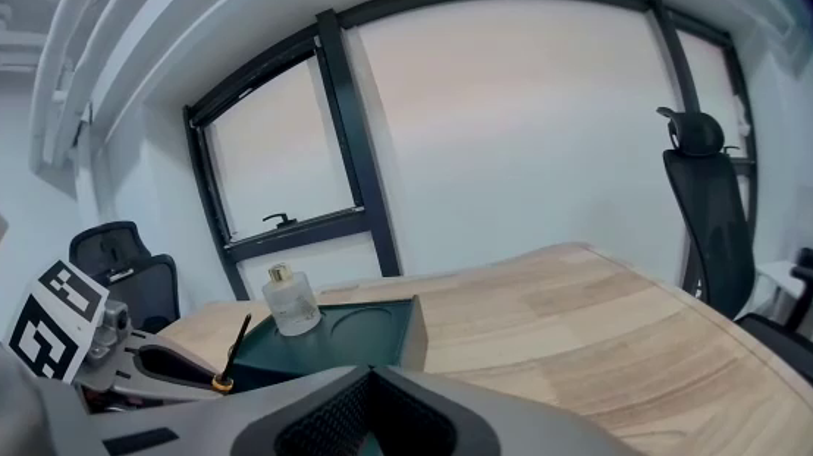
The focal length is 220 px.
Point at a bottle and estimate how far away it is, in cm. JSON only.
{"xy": [289, 296], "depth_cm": 27.4}
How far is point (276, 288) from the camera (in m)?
0.274
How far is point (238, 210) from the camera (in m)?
1.019
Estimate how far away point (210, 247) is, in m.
0.987
